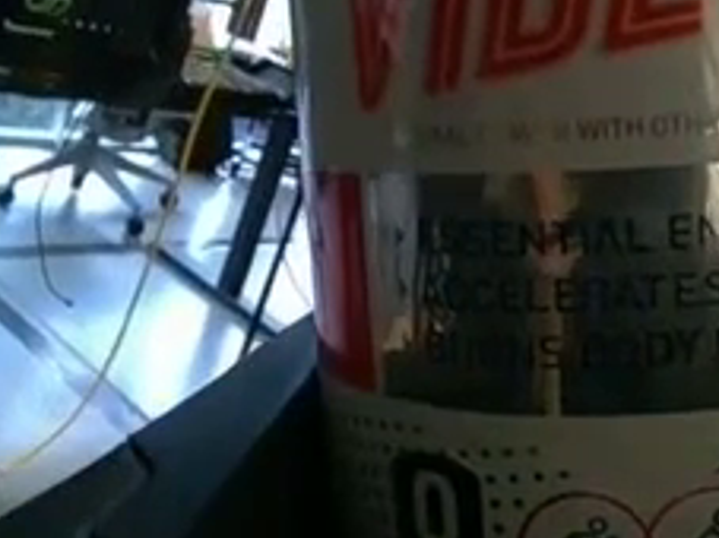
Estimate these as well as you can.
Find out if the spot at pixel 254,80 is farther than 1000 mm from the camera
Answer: yes
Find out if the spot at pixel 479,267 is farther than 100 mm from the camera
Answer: no
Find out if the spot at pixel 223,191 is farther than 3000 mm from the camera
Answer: yes
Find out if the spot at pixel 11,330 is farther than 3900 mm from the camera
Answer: no
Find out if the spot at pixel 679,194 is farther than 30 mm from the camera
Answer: yes
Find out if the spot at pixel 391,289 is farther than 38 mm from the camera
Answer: yes
